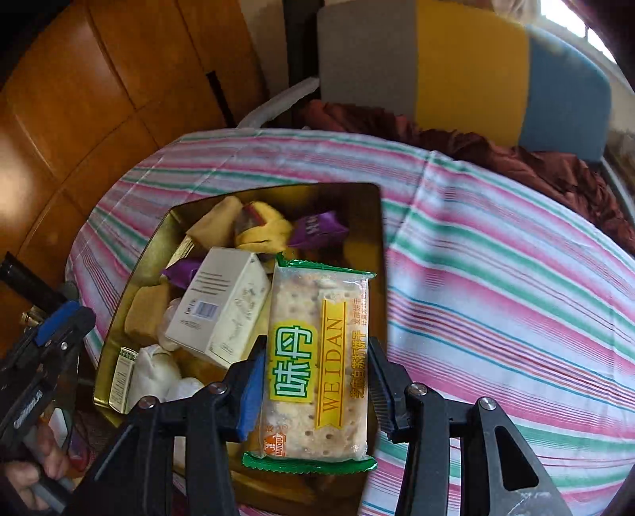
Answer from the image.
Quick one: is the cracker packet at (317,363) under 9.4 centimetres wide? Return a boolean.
True
